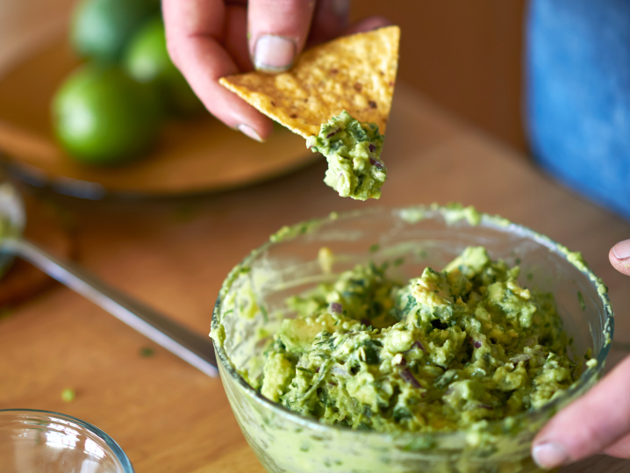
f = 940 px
### For a 2.6 cm opening, is the green lime @ 105,116 narrow enough? (yes/no)
no

### Tell me how far into the scene the tortilla chip @ 328,82 sits, measured from the camera. Use centimetres. Round it. Number only.
38

### what is distance of the green lime @ 105,116 to the camera
Use centimetres. Round it. Number only.
49

